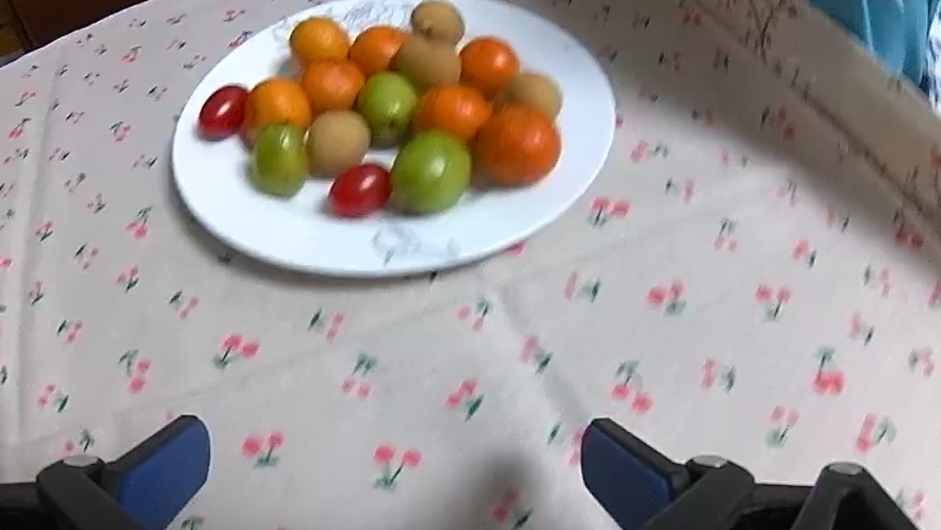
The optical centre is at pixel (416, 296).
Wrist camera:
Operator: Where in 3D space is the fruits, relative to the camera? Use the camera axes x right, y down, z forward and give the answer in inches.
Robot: (0.0, -2.9, 10.4)
